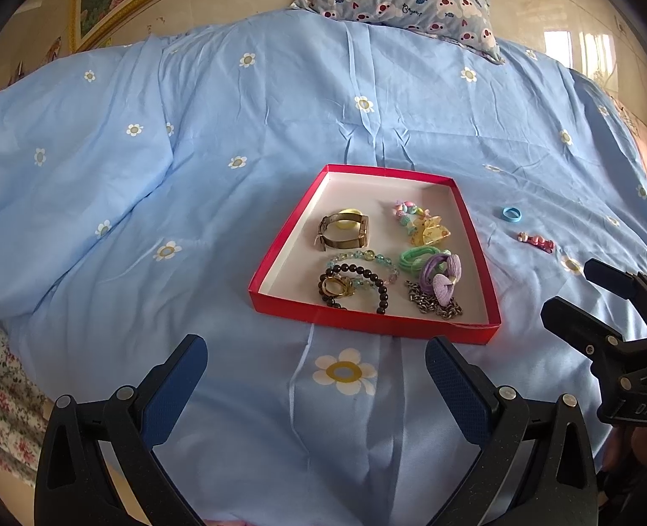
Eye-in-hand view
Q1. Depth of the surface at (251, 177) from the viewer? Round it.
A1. approx. 50 centimeters

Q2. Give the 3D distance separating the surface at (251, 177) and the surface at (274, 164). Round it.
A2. approx. 7 centimeters

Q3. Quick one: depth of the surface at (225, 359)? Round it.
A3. approx. 20 centimeters

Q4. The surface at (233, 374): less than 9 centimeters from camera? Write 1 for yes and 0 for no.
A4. 0

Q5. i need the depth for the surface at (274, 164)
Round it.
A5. approx. 54 centimeters

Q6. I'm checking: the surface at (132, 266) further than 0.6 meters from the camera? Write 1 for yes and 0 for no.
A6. 0

